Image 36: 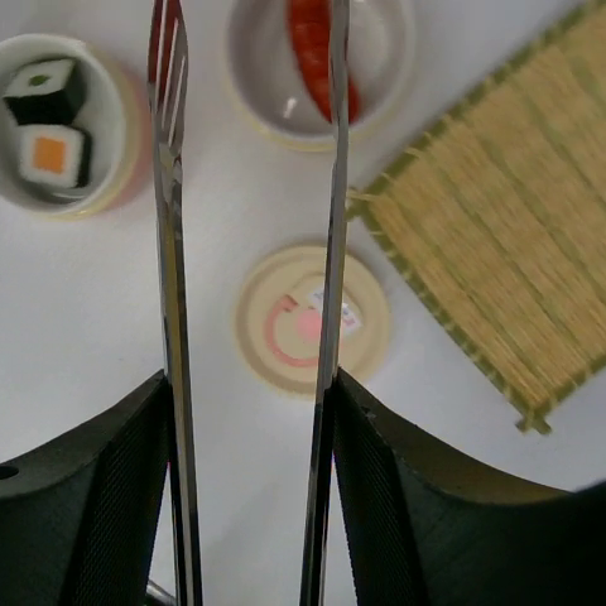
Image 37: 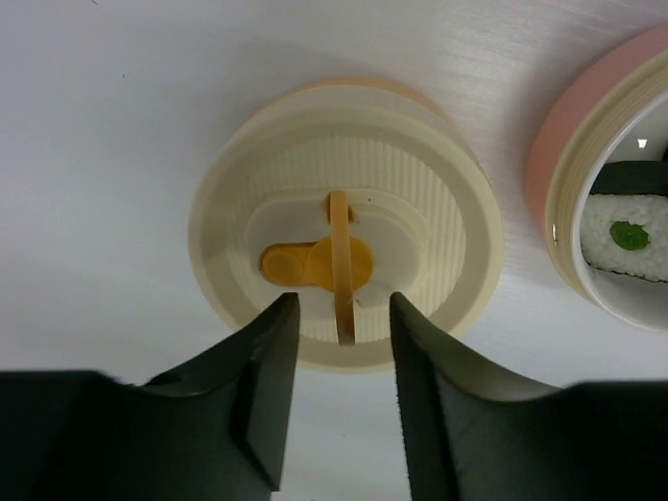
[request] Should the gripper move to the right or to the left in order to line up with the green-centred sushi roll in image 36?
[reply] Left.
